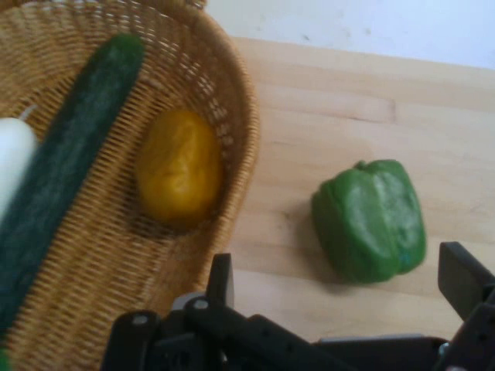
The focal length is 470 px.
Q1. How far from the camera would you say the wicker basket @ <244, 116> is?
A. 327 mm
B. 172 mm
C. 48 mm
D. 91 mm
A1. A.

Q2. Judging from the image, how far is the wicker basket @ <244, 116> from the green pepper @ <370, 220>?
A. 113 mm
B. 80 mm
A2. A.

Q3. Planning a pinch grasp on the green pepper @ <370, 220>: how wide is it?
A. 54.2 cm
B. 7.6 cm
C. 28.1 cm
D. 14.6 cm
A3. B.

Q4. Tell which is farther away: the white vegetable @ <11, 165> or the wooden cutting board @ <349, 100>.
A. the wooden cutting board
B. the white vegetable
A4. A.

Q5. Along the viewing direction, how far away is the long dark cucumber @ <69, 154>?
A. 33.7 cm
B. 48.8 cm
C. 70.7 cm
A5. A.

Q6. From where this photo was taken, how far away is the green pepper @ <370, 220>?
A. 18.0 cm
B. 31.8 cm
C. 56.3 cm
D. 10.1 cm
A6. B.

